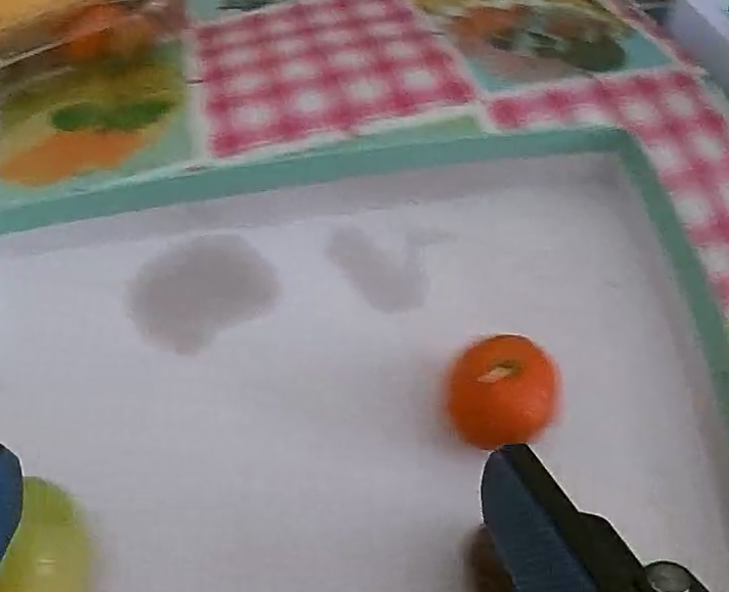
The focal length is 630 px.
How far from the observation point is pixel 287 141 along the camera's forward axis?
0.859 feet

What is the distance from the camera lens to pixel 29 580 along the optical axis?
14.4cm

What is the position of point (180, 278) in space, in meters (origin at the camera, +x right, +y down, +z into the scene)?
(-0.070, -0.007, 0.232)

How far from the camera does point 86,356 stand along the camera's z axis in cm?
21.5

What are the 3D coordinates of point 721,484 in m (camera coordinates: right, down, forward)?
(0.124, 0.063, 0.183)

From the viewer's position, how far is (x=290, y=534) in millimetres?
184

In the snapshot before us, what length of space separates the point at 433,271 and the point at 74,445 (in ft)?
0.47

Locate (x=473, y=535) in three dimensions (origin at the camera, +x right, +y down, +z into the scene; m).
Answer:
(0.036, 0.073, 0.183)

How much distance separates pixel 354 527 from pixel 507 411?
5.8cm

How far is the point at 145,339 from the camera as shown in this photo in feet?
0.72

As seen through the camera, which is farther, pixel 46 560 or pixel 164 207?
pixel 164 207

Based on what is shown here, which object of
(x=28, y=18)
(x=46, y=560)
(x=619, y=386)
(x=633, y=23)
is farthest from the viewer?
(x=633, y=23)

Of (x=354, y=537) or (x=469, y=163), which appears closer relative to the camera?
(x=354, y=537)

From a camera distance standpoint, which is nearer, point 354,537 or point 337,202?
point 354,537

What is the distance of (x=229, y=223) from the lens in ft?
0.79

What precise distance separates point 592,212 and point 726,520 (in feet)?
0.42

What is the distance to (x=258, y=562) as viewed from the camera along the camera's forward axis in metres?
0.18

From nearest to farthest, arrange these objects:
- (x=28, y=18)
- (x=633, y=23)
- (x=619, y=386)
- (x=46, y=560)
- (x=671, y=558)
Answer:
(x=46, y=560)
(x=671, y=558)
(x=619, y=386)
(x=28, y=18)
(x=633, y=23)

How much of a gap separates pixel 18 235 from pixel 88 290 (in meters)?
0.04

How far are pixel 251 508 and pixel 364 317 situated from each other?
0.08 metres

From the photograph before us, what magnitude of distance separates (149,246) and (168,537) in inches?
4.54

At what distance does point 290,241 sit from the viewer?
238 millimetres

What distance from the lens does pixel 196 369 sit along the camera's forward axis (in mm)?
212
